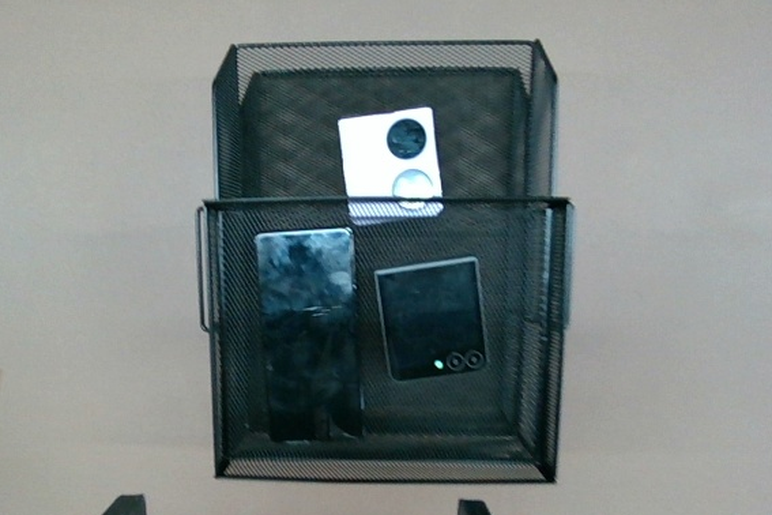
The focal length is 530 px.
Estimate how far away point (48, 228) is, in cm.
52.0
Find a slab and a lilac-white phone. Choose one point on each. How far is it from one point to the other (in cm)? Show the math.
Slab: pixel (307, 334), depth ≈ 41.3 cm
Lilac-white phone: pixel (391, 160), depth ≈ 41.7 cm
Difference in the image plane ≈ 15.3 cm
Depth difference = 41.7 − 41.3 = 0.4 cm
Distance = √(difference in the image plane² + depth difference²) = √(15.3² + 0.4²) = 15.3 cm
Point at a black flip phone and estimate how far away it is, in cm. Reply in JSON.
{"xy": [430, 318], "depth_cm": 38.5}
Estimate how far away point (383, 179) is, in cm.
41.9
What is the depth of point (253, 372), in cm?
42.7
